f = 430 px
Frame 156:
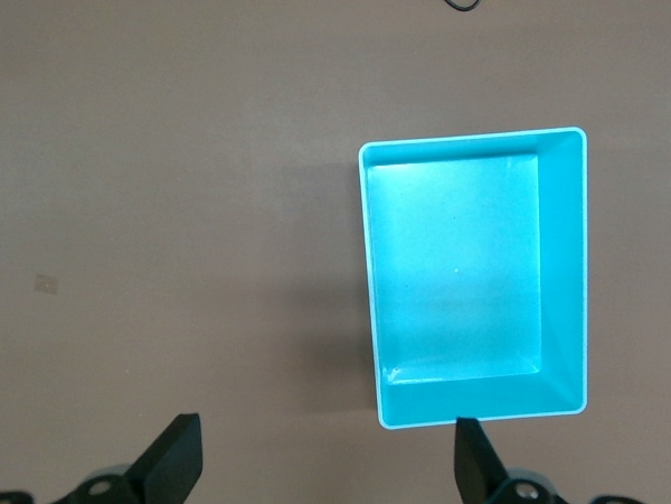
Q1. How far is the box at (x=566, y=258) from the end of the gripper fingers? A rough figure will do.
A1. 43 centimetres.

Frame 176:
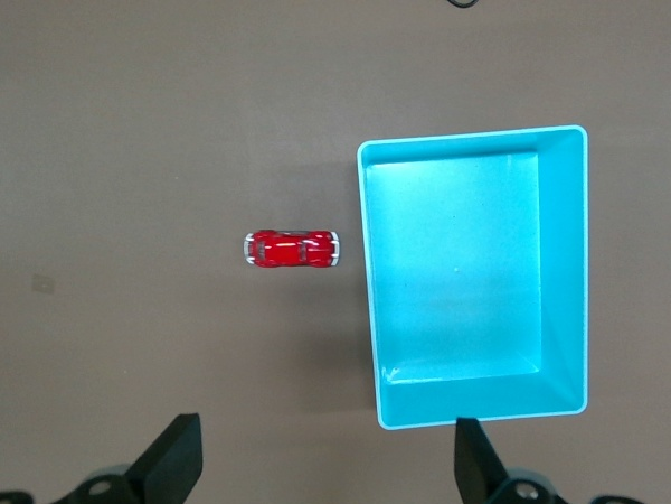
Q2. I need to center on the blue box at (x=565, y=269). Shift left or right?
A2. Right.

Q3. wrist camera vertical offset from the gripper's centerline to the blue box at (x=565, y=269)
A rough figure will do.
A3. Up 2 centimetres.

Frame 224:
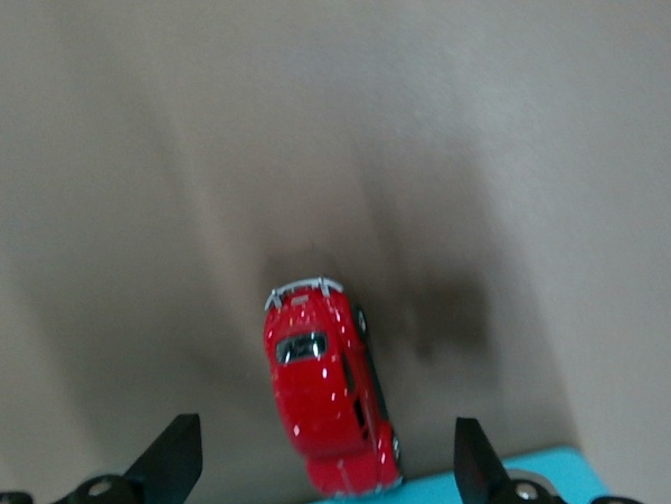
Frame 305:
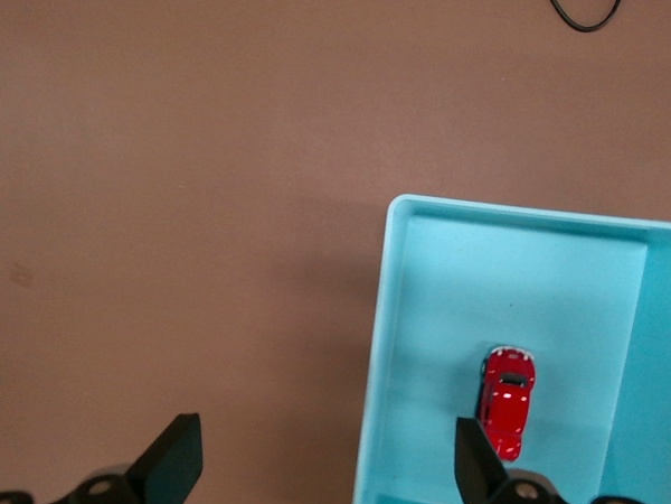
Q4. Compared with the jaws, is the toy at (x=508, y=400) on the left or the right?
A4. Right.

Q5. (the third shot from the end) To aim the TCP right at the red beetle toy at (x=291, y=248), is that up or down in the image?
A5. Up.

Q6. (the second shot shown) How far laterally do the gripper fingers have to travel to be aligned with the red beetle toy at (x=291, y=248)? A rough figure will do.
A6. Left 7 centimetres.

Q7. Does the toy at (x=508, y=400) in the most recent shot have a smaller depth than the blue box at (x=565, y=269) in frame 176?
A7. Yes.

